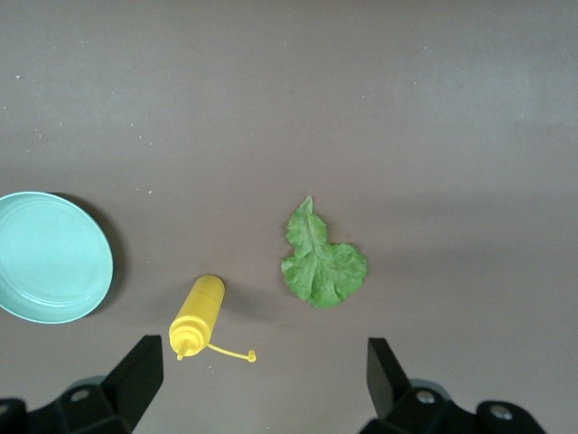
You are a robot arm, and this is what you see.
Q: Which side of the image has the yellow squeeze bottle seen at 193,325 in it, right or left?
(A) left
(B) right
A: (A)
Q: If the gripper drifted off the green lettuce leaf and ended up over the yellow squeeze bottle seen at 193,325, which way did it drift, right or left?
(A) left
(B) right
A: (A)
